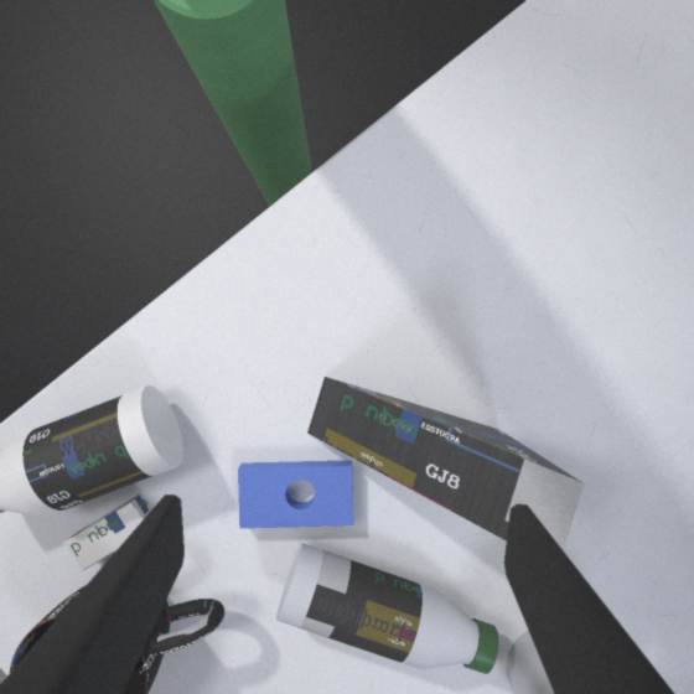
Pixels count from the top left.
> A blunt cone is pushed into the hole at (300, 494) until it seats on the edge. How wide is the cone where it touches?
2.0 cm
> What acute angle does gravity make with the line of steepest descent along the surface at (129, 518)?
90°
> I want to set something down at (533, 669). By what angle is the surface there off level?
87°
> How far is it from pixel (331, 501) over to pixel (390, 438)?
7.0 cm
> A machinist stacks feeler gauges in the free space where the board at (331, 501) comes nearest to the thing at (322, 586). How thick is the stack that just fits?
1.0 cm
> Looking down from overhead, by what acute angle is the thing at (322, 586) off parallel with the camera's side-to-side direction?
20°
